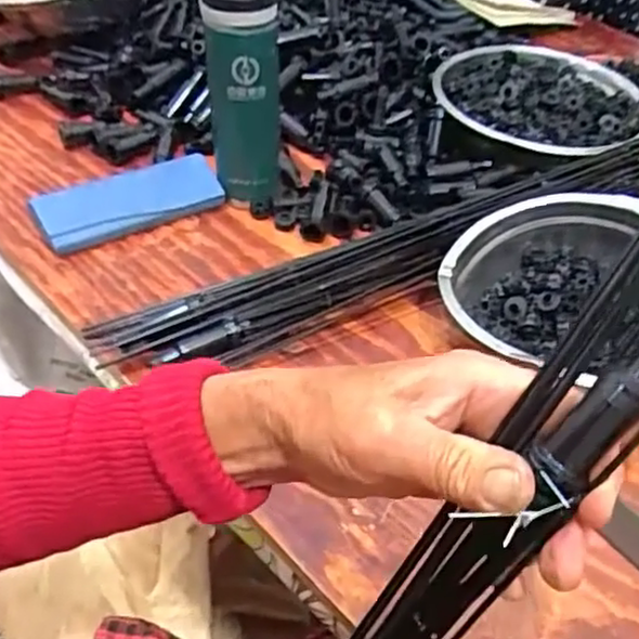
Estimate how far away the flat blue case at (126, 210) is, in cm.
66.0
